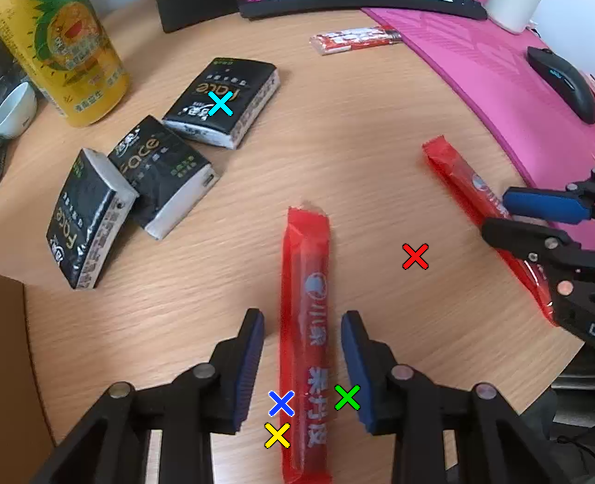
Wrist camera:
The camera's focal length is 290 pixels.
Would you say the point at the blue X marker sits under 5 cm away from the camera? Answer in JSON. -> {"result": false}
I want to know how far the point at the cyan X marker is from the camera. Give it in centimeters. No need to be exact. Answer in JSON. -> {"result_cm": 14}
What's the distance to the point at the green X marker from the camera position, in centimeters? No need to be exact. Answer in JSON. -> {"result_cm": 12}
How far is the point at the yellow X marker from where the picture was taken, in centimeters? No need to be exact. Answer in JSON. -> {"result_cm": 11}
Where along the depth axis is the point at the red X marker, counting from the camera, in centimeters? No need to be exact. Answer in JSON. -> {"result_cm": 14}
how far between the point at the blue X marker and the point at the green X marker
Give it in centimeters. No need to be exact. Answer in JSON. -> {"result_cm": 3}
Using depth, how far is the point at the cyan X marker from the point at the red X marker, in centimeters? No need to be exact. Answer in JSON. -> {"result_cm": 13}
